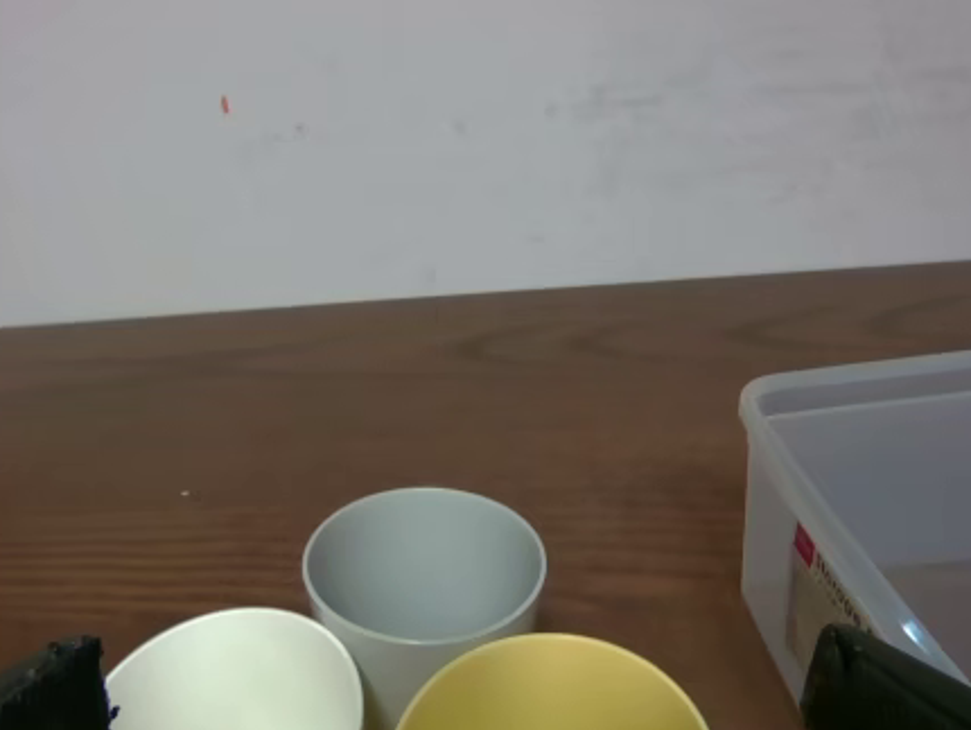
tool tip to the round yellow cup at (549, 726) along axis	0.076 meters
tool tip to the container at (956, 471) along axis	0.184 meters
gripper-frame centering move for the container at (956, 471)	Right: 0.209 meters and down: 0.081 meters
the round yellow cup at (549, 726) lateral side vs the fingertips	Right
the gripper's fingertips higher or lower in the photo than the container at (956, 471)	Lower
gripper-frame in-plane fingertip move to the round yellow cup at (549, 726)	Right: 0.031 meters and down: 0.100 meters
